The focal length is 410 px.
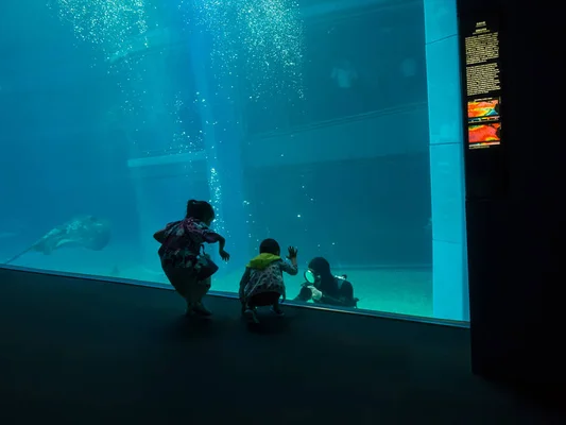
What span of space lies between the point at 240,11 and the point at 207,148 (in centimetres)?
1433

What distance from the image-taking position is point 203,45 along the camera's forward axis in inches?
1093

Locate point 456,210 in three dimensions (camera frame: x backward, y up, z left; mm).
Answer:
(-8145, 32, -3423)

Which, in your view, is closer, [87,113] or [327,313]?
[327,313]

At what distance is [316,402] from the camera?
2074 mm

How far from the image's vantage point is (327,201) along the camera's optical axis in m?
23.0

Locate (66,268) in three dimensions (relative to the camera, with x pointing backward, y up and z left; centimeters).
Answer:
(-3270, -443, 1722)

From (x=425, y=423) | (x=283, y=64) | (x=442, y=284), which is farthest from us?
(x=283, y=64)

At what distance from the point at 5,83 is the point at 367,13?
41554 millimetres

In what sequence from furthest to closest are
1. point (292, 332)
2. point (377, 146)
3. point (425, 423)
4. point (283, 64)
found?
point (283, 64)
point (377, 146)
point (292, 332)
point (425, 423)

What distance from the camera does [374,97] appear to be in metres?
21.2

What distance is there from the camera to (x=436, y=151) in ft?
26.6

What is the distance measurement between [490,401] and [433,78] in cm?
758

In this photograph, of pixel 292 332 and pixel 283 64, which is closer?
pixel 292 332

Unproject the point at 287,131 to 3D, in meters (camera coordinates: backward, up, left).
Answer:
(-20.73, 4.09, -0.21)

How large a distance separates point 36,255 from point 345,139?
32634 millimetres

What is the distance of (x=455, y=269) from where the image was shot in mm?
7961

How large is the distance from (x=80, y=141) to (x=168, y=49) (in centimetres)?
2293

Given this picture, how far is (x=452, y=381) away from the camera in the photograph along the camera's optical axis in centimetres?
221

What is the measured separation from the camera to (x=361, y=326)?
124 inches

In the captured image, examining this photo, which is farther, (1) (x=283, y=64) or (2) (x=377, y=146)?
(1) (x=283, y=64)

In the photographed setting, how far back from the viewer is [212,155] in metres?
20.8

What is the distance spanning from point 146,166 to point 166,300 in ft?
81.6
